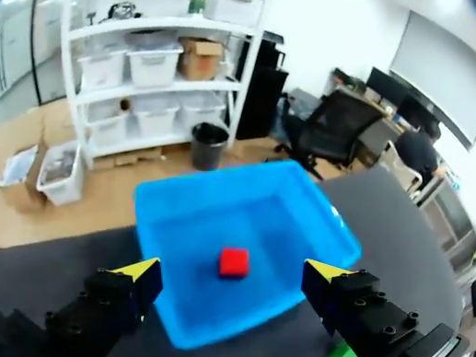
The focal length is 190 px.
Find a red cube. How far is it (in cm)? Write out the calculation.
Pixel: (233, 261)
Endpoints: (218, 262), (249, 262)
Size in the image = 249 - 218 = 31 px
Real size ≈ 3.3 cm
Distance = focal length × real size / size in the image = 190 × 3.3 / 31 = 20.2 cm
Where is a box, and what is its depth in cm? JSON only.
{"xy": [201, 322], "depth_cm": 17.4}
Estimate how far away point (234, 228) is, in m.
0.263
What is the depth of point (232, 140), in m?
1.512
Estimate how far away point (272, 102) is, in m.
1.473
